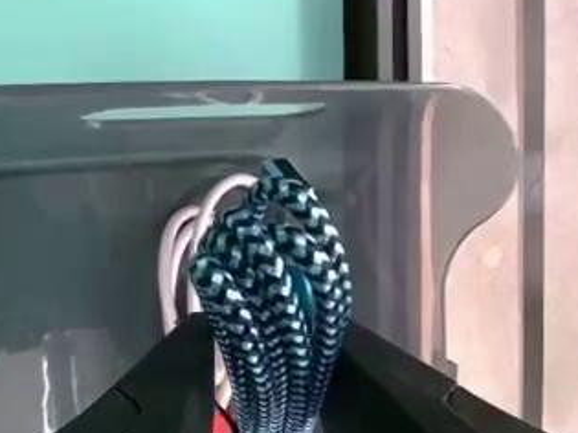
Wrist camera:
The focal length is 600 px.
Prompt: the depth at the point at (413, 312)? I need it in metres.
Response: ~0.207 meters

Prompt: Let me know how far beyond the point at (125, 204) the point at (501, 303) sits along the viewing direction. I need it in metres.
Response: ~1.189 meters

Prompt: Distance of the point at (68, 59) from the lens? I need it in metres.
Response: ~0.169 meters

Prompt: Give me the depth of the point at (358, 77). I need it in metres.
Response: ~0.212 meters

